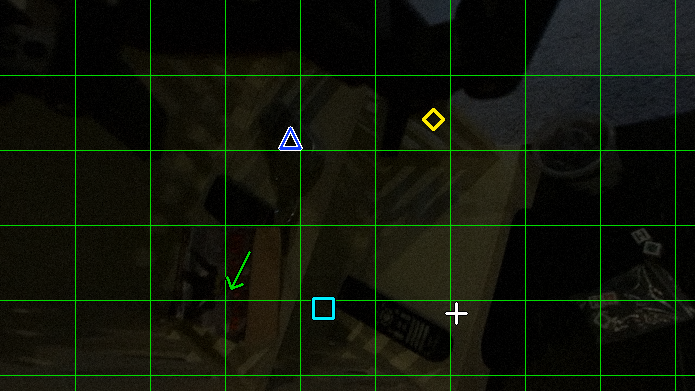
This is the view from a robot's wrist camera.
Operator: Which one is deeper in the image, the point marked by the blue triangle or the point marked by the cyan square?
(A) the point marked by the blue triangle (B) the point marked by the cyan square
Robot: B
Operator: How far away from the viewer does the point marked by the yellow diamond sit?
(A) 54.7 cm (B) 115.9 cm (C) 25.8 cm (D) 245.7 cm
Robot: A
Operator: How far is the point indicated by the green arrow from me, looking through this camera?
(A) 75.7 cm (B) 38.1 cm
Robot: B
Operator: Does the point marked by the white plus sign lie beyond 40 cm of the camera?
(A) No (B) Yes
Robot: B
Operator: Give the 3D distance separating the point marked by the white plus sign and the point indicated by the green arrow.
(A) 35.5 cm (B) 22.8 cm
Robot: A
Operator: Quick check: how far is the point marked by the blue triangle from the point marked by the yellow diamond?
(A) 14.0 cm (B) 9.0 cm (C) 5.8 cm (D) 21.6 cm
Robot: D
